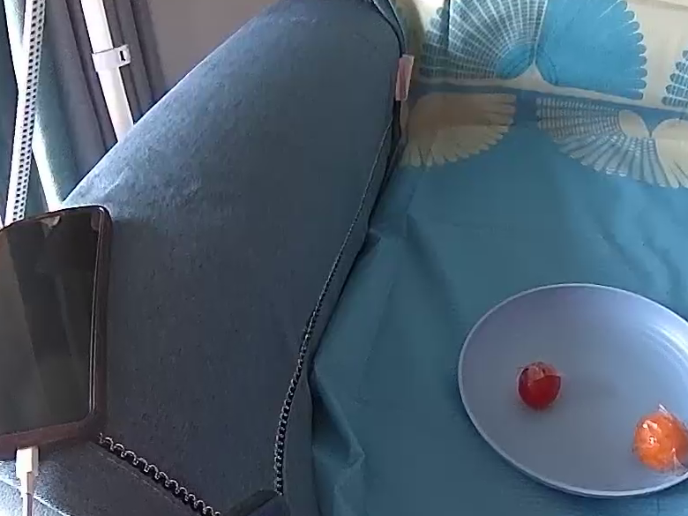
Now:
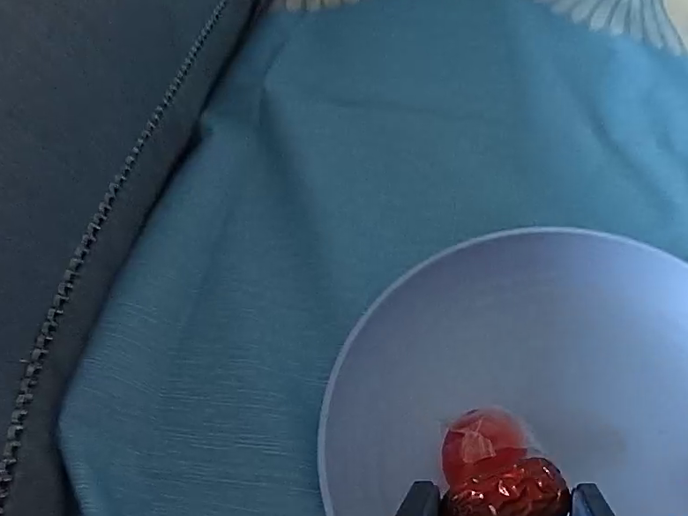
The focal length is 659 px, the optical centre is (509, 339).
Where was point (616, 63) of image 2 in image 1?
[621, 196]
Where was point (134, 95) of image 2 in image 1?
[342, 213]
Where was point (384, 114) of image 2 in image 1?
[480, 231]
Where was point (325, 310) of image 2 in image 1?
[454, 329]
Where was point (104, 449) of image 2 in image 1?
[339, 384]
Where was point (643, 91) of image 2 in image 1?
[637, 212]
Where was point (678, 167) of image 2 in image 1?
[656, 256]
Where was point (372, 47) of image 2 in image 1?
[469, 191]
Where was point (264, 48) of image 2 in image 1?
[401, 191]
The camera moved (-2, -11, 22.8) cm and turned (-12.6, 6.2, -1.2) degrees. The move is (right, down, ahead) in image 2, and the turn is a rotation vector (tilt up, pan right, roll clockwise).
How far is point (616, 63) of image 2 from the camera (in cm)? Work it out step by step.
Match in image 1: (621, 196)
Lens distortion: too large to triangulate
Depth by eye ≈ 40.5 cm
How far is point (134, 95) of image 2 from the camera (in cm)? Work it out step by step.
Match in image 1: (342, 213)
Lens distortion: too large to triangulate
Depth by eye ≈ 25.2 cm
